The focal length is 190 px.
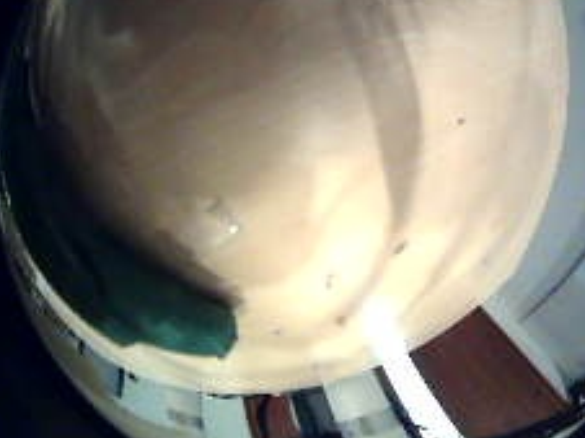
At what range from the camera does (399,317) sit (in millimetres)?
118

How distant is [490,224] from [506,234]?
45 mm

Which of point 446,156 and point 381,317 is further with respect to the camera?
point 381,317

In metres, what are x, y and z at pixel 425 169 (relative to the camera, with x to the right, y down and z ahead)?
(0.042, -0.013, 0.050)

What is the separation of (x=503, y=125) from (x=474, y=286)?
15.6 cm

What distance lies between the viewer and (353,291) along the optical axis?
8.5 cm

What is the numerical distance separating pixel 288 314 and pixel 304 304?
0.011m

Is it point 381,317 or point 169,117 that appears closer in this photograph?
point 169,117

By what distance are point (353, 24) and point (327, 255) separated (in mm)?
68

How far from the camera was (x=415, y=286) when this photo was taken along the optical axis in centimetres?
9.4

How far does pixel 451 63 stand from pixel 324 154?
46 millimetres

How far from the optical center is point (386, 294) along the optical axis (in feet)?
0.303

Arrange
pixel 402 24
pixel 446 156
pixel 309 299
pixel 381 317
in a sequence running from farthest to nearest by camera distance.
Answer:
pixel 381 317 → pixel 309 299 → pixel 446 156 → pixel 402 24

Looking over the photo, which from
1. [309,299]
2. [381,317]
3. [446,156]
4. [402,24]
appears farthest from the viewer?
[381,317]

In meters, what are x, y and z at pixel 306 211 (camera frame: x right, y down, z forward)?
(0.004, -0.002, 0.056)

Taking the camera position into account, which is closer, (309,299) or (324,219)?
(324,219)

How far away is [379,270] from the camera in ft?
0.257

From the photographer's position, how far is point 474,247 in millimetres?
87

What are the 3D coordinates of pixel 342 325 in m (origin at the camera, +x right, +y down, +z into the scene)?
(0.025, 0.062, 0.107)

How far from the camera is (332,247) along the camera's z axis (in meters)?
0.066

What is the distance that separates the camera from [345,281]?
0.079m

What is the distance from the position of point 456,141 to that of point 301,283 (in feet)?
0.248

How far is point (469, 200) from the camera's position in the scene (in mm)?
62
